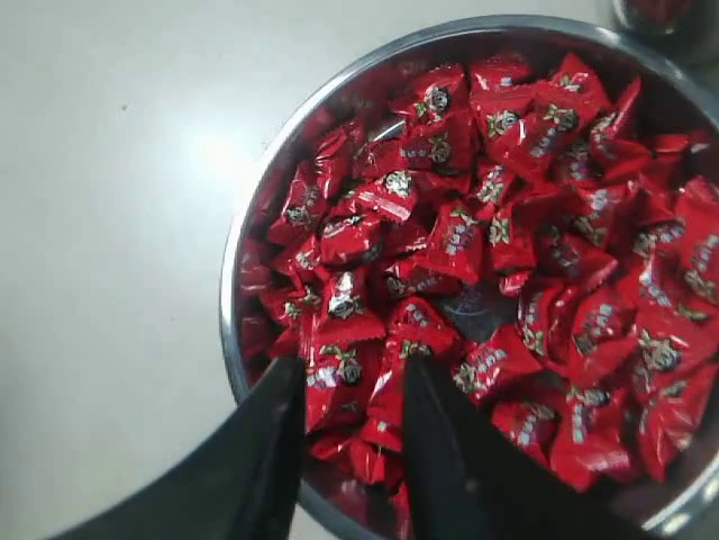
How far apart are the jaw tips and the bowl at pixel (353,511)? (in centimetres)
12.8 cm

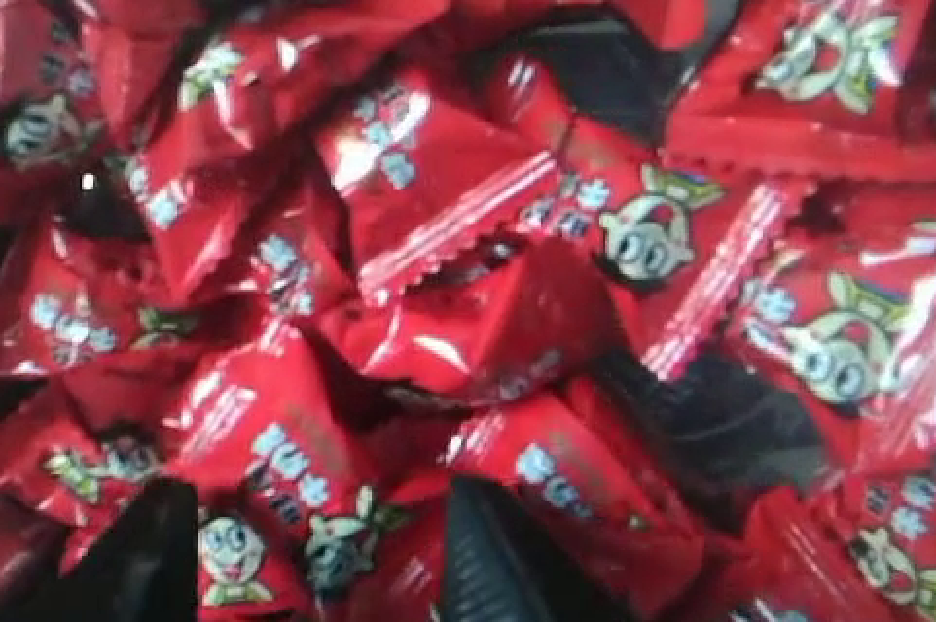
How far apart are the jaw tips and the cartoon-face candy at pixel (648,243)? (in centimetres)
5.5 cm

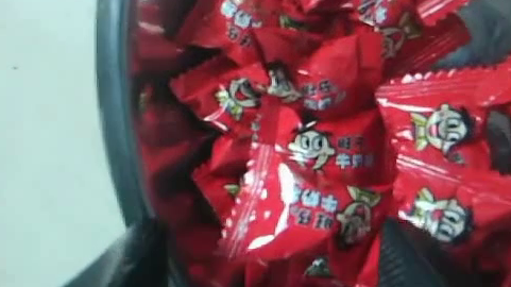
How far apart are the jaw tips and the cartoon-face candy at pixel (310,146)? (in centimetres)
3.1 cm

